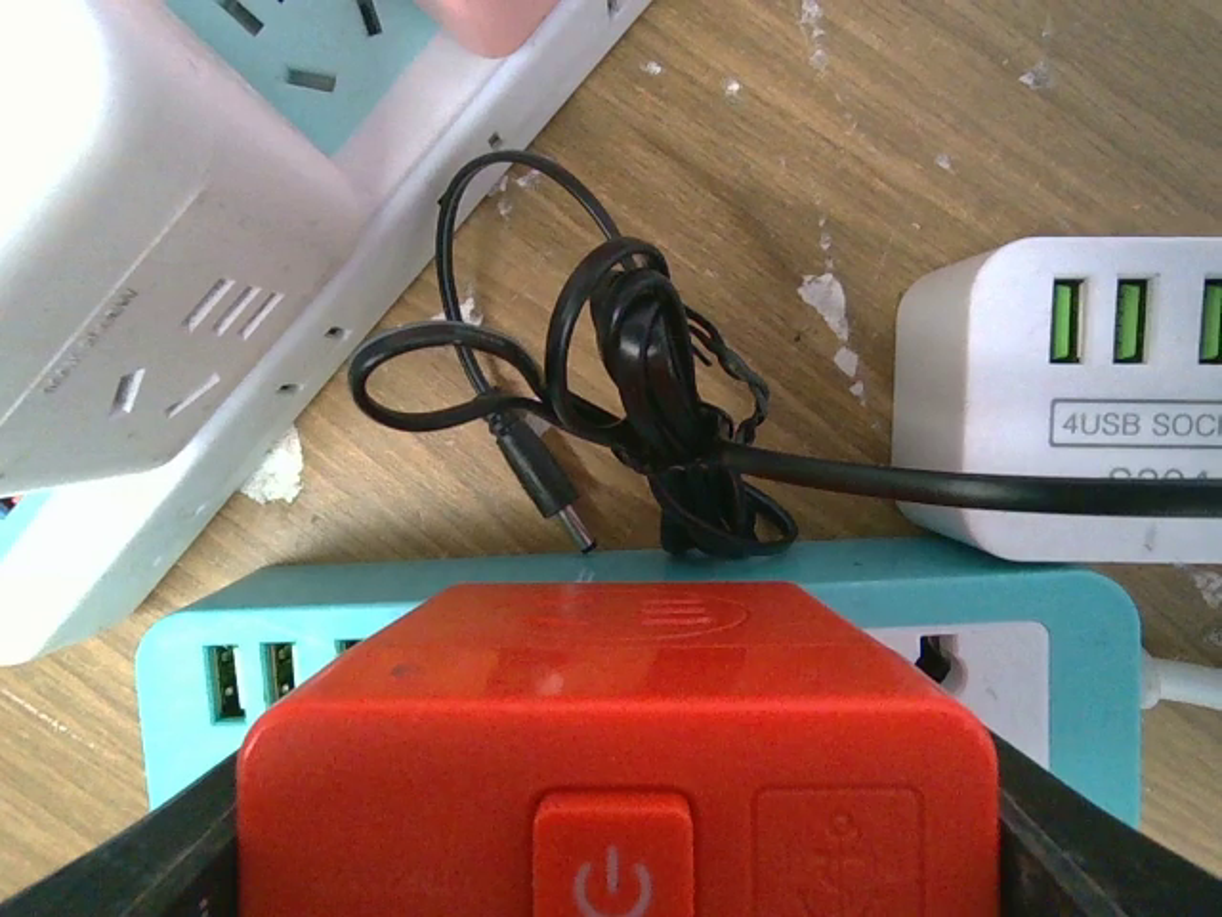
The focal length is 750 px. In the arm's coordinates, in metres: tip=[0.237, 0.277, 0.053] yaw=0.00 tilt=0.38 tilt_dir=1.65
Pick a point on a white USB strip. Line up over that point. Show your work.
White USB strip: pixel (1068, 363)
Going straight down, the gripper lands at: (617, 718)
Offset right in the picture ≈ 0.067 m
Offset up in the picture ≈ 0.045 m
Picture right, in the arm's axes = (cos(yaw), sin(yaw)) = (cos(0.00), sin(0.00)) = (1.000, 0.000)
Picture up, in the arm's axes = (-sin(yaw), cos(yaw)) = (0.000, 1.000)
Move = offset right · picture right + offset up · picture up = 0.067 · (1.000, 0.000) + 0.045 · (0.000, 1.000) = (0.067, 0.045) m
New position = tip + move = (0.237, 0.277) + (0.067, 0.045) = (0.304, 0.322) m
Distance to move = √(0.067² + 0.045²) = 0.081 m
Lined up before moving (within 0.02 m)? 0.081 ≥ 0.02, so no
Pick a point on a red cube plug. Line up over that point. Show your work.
Red cube plug: pixel (611, 698)
Going straight down, the gripper lands at: (617, 718)
Offset right in the picture ≈ 0.001 m
Offset up in the picture ≈ 0.017 m
Picture right, in the arm's axes = (cos(yaw), sin(yaw)) = (cos(0.00), sin(0.00)) = (1.000, 0.000)
Picture up, in the arm's axes = (-sin(yaw), cos(yaw)) = (0.000, 1.000)
Move = offset right · picture right + offset up · picture up = 0.001 · (1.000, 0.000) + 0.017 · (0.000, 1.000) = (0.001, 0.017) m
New position = tip + move = (0.237, 0.277) + (0.001, 0.017) = (0.238, 0.294) m
Distance to move = √(0.001² + 0.017²) = 0.017 m
Lined up before moving (within 0.02 m)? 0.017 < 0.02, so yes
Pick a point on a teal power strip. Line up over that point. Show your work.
Teal power strip: pixel (1032, 631)
Going straight down, the gripper lands at: (617, 718)
Offset right in the picture ≈ 0.063 m
Offset up in the picture ≈ 0.005 m
Picture right, in the arm's axes = (cos(yaw), sin(yaw)) = (cos(0.00), sin(0.00)) = (1.000, 0.000)
Picture up, in the arm's axes = (-sin(yaw), cos(yaw)) = (0.000, 1.000)
Move = offset right · picture right + offset up · picture up = 0.063 · (1.000, 0.000) + 0.005 · (0.000, 1.000) = (0.063, 0.005) m
New position = tip + move = (0.237, 0.277) + (0.063, 0.005) = (0.300, 0.282) m
Distance to move = √(0.063² + 0.005²) = 0.063 m
Lined up before moving (within 0.02 m)? 0.063 ≥ 0.02, so no
